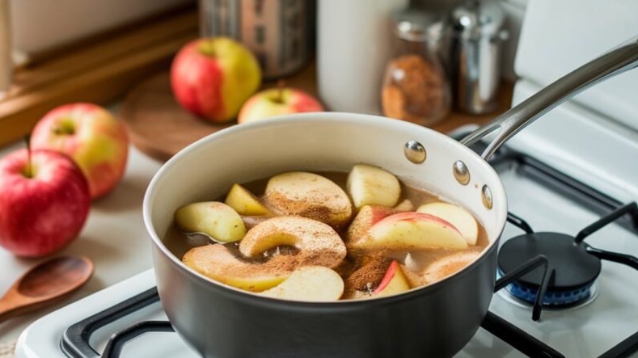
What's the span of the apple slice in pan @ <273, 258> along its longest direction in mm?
92 mm
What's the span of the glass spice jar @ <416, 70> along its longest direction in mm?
94 mm
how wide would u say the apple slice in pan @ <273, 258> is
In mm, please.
39 mm
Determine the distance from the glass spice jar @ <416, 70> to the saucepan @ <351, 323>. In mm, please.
480 mm
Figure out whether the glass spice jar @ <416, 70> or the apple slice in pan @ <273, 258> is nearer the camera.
the apple slice in pan
